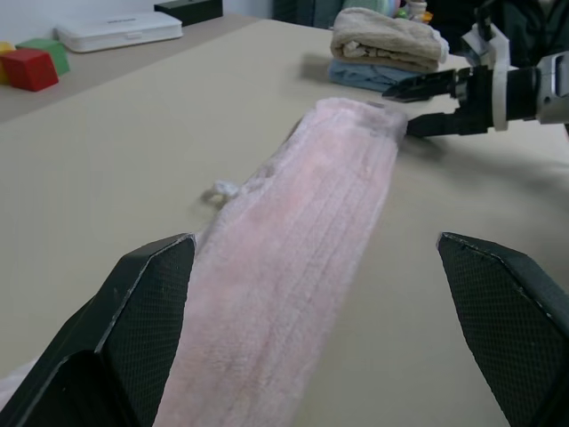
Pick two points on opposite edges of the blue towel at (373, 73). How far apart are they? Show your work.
True size ≈ 3.4 cm
Edges: (371, 89), (375, 65)
Size in pixels = √((375 - 371)² + (89 - 65)²) = 24 px
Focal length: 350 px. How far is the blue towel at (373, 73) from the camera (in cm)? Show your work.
Depth = focal length · true size / size in pixels = 350 · 3.4 / 24 = 49.6 cm
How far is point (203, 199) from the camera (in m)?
0.29
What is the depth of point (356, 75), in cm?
51.9
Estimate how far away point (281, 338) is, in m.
0.20
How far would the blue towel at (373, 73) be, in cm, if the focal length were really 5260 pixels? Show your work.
Depth = focal length · true size / size in pixels = 5260 · 3.4 / 24 = 745.2 cm
